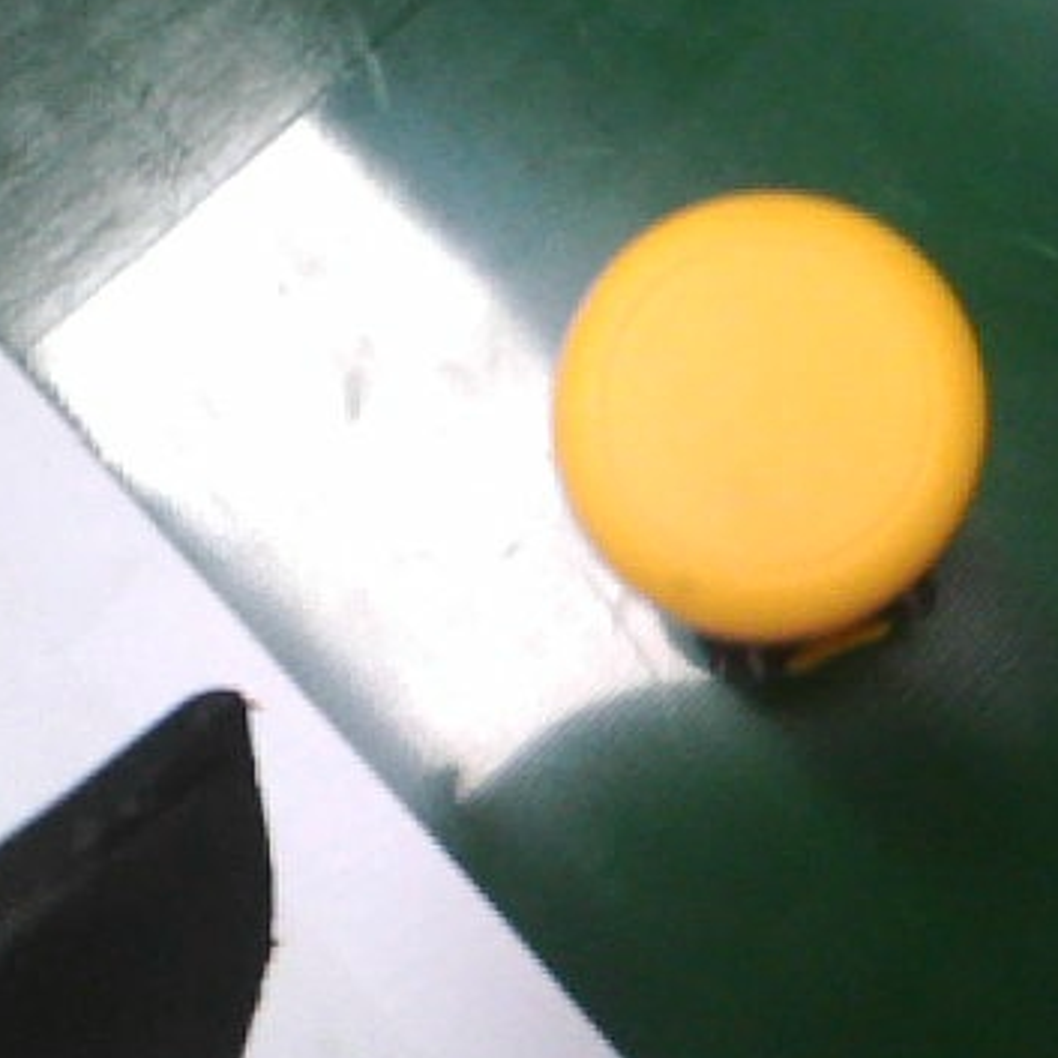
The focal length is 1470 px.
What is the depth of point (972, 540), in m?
0.200
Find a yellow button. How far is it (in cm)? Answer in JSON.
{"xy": [771, 397], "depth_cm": 12.1}
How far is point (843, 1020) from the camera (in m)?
0.188
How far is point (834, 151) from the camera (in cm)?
21.1
